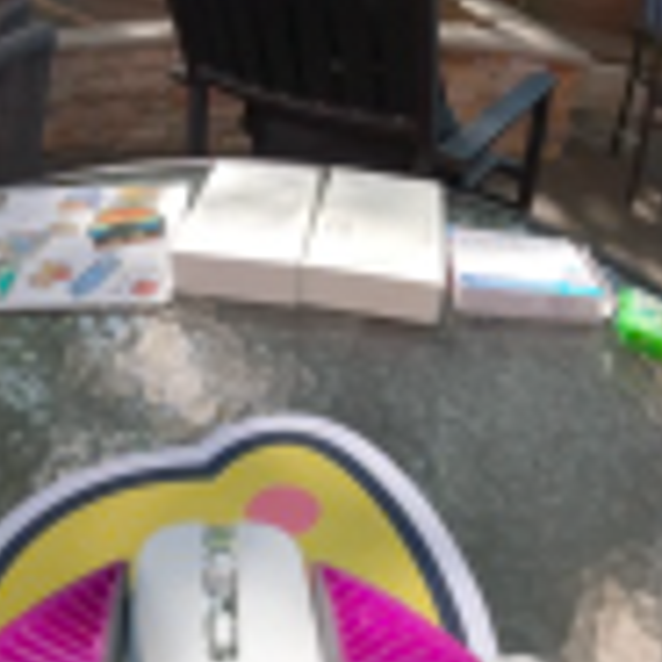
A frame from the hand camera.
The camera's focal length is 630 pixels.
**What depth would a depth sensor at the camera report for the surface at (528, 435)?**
Around 290 millimetres.

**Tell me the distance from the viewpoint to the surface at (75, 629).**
Around 102 millimetres.

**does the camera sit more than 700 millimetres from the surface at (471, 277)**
No.

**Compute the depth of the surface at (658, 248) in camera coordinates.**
Around 1943 millimetres.

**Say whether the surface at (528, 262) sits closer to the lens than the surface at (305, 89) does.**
Yes.

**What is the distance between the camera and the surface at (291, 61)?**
Around 855 millimetres.

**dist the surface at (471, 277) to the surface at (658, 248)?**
Around 1925 millimetres.

